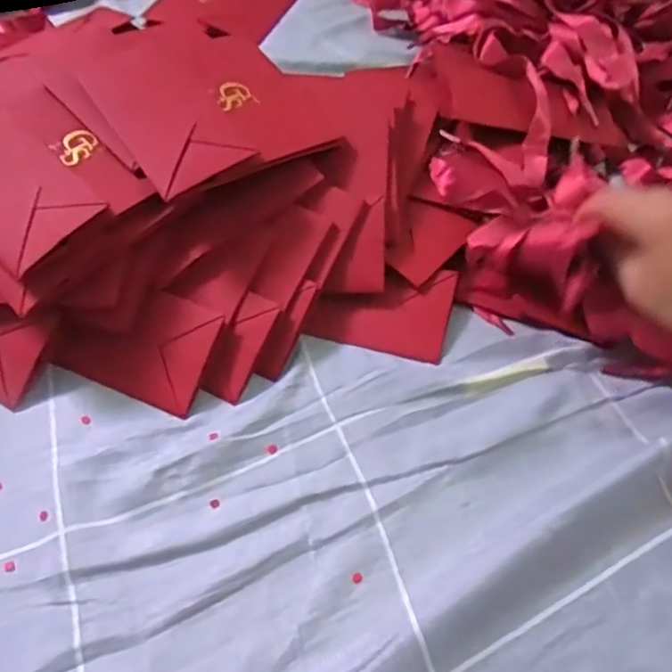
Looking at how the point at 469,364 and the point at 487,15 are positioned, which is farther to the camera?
the point at 487,15

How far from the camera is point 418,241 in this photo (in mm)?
444

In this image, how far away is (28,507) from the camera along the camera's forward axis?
35.7cm

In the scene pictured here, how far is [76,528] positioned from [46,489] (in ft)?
0.11

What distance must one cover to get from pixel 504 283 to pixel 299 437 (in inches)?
6.80

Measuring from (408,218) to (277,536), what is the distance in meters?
0.24

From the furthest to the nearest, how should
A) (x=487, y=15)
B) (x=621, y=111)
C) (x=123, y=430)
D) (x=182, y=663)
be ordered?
1. (x=487, y=15)
2. (x=621, y=111)
3. (x=123, y=430)
4. (x=182, y=663)

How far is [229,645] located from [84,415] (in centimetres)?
17.0

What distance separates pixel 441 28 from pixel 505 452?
42.9 centimetres

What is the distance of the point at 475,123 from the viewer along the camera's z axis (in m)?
0.50

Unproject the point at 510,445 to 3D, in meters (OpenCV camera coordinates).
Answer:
(0.102, 0.064, 0.366)

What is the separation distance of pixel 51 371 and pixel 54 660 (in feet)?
0.58

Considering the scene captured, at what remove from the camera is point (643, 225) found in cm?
35.4

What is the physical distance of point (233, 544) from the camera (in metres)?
0.34

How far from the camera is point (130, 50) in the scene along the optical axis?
0.46m

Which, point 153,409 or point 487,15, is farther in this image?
point 487,15

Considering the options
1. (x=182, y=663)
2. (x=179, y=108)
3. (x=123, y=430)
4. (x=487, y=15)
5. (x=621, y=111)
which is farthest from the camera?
(x=487, y=15)

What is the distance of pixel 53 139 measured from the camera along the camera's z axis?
16.81 inches

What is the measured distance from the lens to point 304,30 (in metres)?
0.66

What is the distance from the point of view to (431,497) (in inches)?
13.94

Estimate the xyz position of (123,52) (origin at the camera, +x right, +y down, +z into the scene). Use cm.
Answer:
(-15.6, -20.8, 45.7)

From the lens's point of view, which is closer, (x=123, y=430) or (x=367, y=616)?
(x=367, y=616)

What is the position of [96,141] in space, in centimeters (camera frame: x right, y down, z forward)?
(-16.6, -13.5, 43.4)
